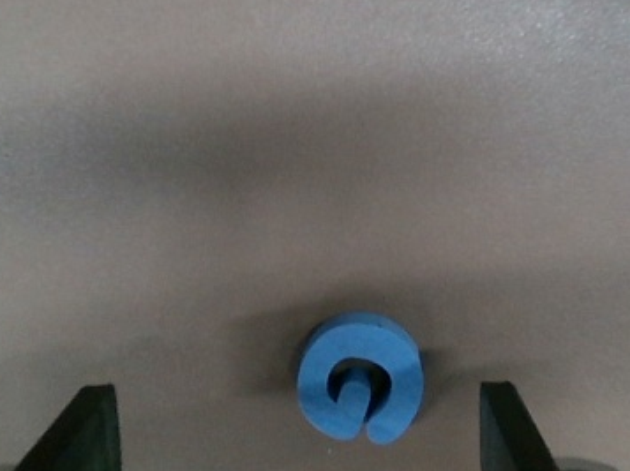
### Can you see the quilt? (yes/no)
no

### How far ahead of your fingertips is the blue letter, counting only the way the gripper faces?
0.4in

